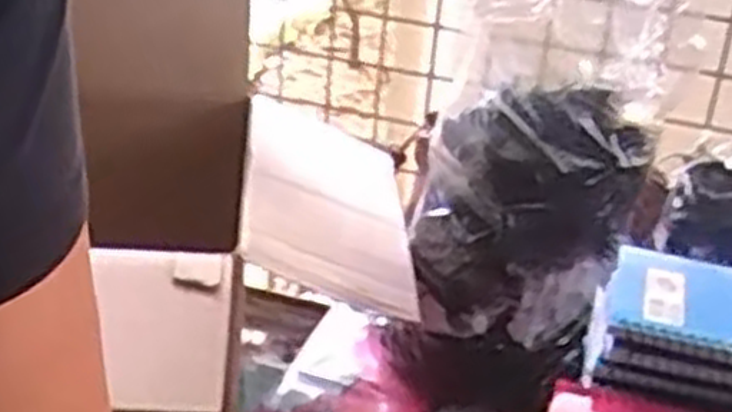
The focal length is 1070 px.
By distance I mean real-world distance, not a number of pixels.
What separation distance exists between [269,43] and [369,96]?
125 mm

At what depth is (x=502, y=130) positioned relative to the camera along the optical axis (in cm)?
76.7

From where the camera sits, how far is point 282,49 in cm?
111.6

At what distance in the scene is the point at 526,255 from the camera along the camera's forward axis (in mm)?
768

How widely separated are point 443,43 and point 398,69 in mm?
59

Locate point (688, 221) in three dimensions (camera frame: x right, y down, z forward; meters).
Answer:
(0.272, 0.013, 0.901)

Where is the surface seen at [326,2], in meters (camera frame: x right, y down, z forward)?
(-0.040, -0.209, 1.088)

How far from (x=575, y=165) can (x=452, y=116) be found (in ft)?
0.33

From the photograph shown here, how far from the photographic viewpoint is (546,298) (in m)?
0.78

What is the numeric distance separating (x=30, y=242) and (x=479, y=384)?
0.56 meters

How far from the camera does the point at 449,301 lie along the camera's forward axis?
79.4 cm

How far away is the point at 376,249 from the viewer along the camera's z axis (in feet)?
2.68

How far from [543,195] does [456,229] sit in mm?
83

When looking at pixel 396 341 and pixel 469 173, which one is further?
pixel 396 341

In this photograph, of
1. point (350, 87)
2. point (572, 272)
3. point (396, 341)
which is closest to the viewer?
point (572, 272)

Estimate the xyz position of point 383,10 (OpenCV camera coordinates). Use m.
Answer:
(0.018, -0.196, 1.068)

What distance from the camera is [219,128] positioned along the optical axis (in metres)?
0.96

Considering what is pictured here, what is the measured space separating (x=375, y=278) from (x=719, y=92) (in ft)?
1.36

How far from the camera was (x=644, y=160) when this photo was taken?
0.76m

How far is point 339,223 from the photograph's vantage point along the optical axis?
0.82 meters

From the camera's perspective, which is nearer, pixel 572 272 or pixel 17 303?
pixel 17 303

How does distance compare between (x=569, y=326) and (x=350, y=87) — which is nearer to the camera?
(x=569, y=326)

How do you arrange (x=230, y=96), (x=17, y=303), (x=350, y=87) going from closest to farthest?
(x=17, y=303) < (x=230, y=96) < (x=350, y=87)
